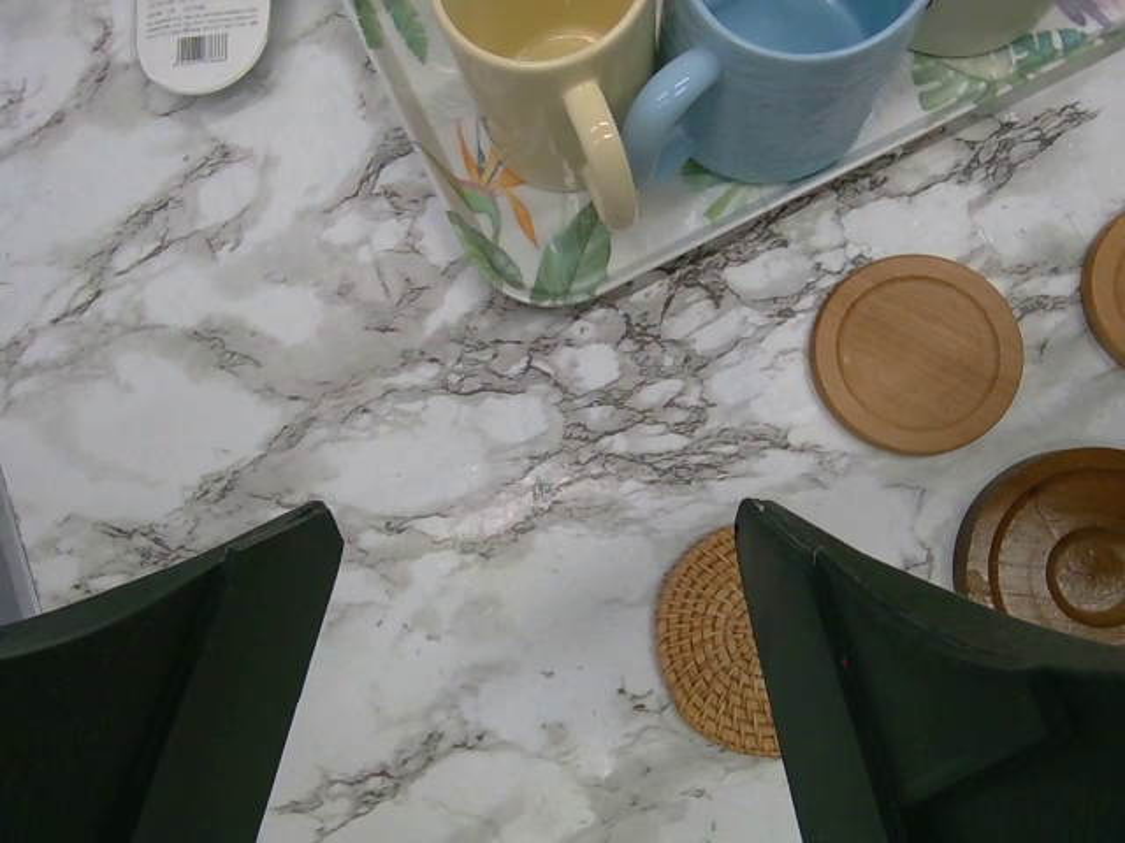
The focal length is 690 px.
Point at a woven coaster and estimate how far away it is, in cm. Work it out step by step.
Pixel: (705, 636)
Edges: (687, 553), (728, 747)
Apparent size = √((728 - 687)² + (747 - 553)²) = 198 px
Real size ≈ 8.3 cm
Depth = focal length × real size / apparent size = 690 × 8.3 / 198 = 28.9 cm
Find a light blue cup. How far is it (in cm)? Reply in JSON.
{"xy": [763, 92], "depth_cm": 25.2}
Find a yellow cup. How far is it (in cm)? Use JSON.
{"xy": [552, 69], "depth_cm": 23.4}
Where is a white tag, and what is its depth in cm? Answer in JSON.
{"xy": [197, 44], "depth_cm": 33.7}
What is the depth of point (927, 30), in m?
0.300
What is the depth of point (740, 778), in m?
0.292
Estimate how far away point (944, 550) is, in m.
0.296
